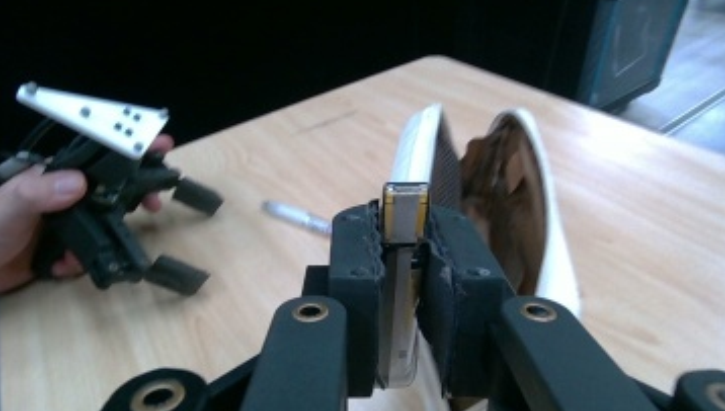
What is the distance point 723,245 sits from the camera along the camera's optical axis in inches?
12.84

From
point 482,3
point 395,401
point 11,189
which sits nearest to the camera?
point 395,401

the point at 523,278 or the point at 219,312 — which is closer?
the point at 523,278

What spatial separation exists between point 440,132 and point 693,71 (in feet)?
7.563

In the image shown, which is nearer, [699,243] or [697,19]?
[699,243]

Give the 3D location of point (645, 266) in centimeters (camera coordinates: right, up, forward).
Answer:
(20.5, -4.4, 31.8)

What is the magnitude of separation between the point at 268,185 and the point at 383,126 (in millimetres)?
158

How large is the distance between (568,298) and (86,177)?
0.301m

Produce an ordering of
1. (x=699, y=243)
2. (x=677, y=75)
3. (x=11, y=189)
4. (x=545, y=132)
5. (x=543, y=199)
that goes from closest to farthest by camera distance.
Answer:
(x=543, y=199) → (x=11, y=189) → (x=699, y=243) → (x=545, y=132) → (x=677, y=75)

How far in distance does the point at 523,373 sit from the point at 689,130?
2.003 m

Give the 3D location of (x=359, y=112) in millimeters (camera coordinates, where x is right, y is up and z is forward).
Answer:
(-4, 115, 550)

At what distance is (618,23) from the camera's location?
1378mm

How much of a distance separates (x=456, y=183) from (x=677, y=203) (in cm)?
20.4

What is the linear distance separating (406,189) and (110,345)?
297mm

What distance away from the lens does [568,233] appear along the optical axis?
35.0 centimetres

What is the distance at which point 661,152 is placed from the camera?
1.400 ft

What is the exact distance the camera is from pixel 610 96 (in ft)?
5.189

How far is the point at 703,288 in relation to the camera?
0.297 meters

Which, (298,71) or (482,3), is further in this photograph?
(482,3)

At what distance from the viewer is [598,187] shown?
0.393 m

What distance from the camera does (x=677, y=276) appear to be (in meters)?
0.308

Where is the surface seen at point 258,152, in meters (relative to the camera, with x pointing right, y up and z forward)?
(-0.117, 0.059, 0.494)

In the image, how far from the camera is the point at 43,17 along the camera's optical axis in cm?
69.3
